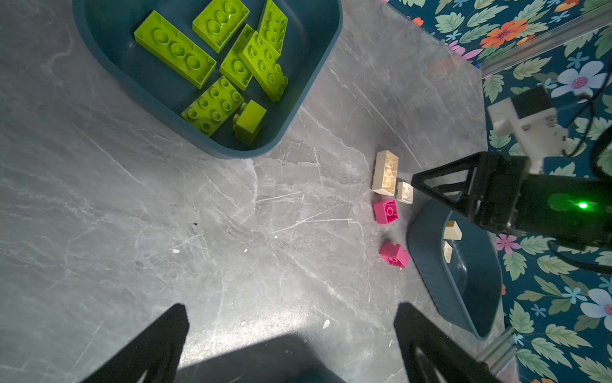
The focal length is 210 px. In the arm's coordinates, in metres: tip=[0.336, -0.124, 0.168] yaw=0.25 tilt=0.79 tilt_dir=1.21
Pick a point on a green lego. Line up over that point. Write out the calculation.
Green lego: at (158, 36)
Spot straight below the gripper: (218, 266)
Offset right in the image ≈ -0.070 m
Offset up in the image ≈ 0.205 m
Image right, in the arm's axes = (cos(yaw), sin(yaw)) = (cos(0.25), sin(0.25)) = (0.969, 0.247)
Image up, in the arm's axes = (-sin(yaw), cos(yaw)) = (-0.247, 0.969)
Move = offset right * image right + offset up * image up = -0.070 * (0.969, 0.247) + 0.205 * (-0.247, 0.969) = (-0.118, 0.181) m
Goal = tip + move = (0.336, -0.124) + (-0.118, 0.181) = (0.218, 0.057) m
Length of the move = sqrt((-0.118)^2 + 0.181^2) = 0.216 m
Lined up before the move (within 0.02 m)? 0.216 >= 0.02, so no
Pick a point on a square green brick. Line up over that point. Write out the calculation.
Square green brick: at (247, 121)
Spot straight below the gripper: (218, 266)
Offset right in the image ≈ 0.013 m
Offset up in the image ≈ 0.137 m
Image right, in the arm's axes = (cos(yaw), sin(yaw)) = (cos(0.25), sin(0.25)) = (0.969, 0.247)
Image up, in the arm's axes = (-sin(yaw), cos(yaw)) = (-0.247, 0.969)
Move = offset right * image right + offset up * image up = 0.013 * (0.969, 0.247) + 0.137 * (-0.247, 0.969) = (-0.021, 0.136) m
Goal = tip + move = (0.336, -0.124) + (-0.021, 0.136) = (0.315, 0.012) m
Length of the move = sqrt((-0.021)^2 + 0.136^2) = 0.138 m
Lined up before the move (within 0.02 m)? 0.138 >= 0.02, so no
